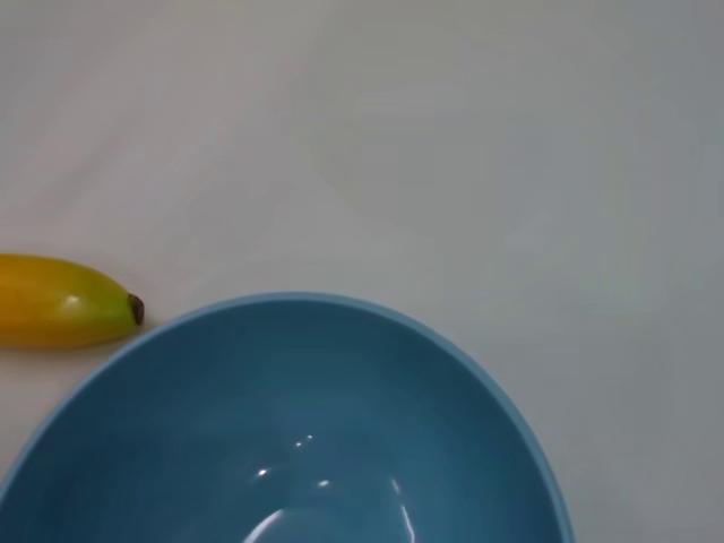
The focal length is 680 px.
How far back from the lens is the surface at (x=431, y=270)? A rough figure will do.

286 millimetres

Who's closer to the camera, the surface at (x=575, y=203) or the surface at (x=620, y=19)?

the surface at (x=575, y=203)

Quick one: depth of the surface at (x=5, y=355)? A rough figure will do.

295 millimetres

